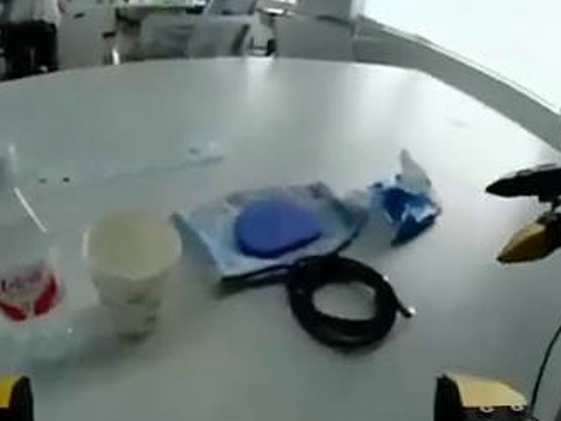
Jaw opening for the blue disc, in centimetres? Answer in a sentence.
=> The blue disc is approximately 9.8 cm in width.
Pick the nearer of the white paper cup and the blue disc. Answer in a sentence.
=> Looking at the white paper cup and the blue disc, the camera sits closer to the white paper cup.
